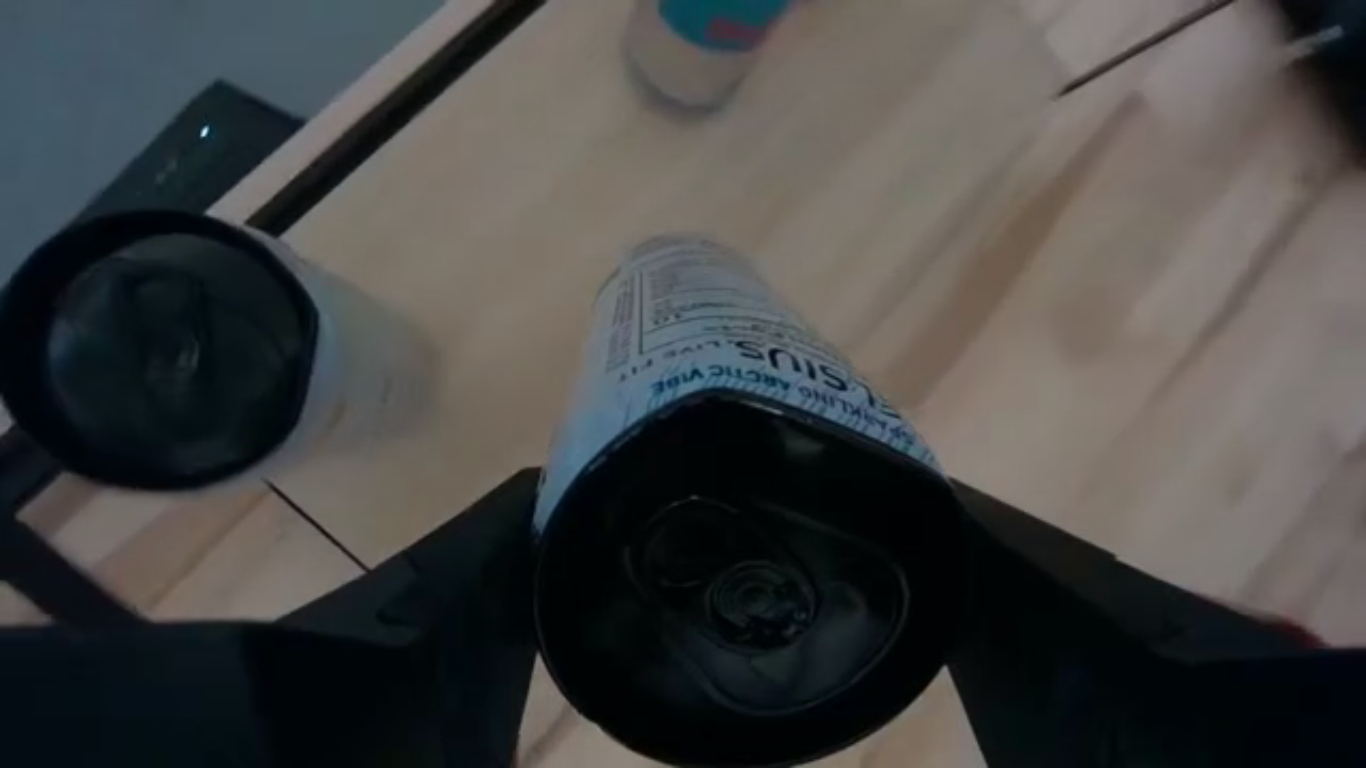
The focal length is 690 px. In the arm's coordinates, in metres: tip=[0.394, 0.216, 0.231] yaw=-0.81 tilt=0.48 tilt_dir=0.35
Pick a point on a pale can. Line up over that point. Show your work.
Pale can: at (735, 406)
Where the gripper would land: (751, 511)
Error right in the image ~ -0.011 m
Error up in the image ~ 0.015 m
Image right, in the arm's axes = (cos(yaw), sin(yaw)) = (cos(-0.81), sin(-0.81)) = (0.689, -0.724)
Image up, in the arm's axes = (-sin(yaw), cos(yaw)) = (0.724, 0.689)
Move = error right * image right + error up * image up = -0.011 * (0.689, -0.724) + 0.015 * (0.724, 0.689) = (0.003, 0.018) m
Goal = tip + move = (0.394, 0.216) + (0.003, 0.018) = (0.397, 0.234) m
Length of the move = sqrt(0.003**2 + 0.018**2) = 0.018 m
Already lined up (within 0.02 m)? 0.018 < 0.02, so yes
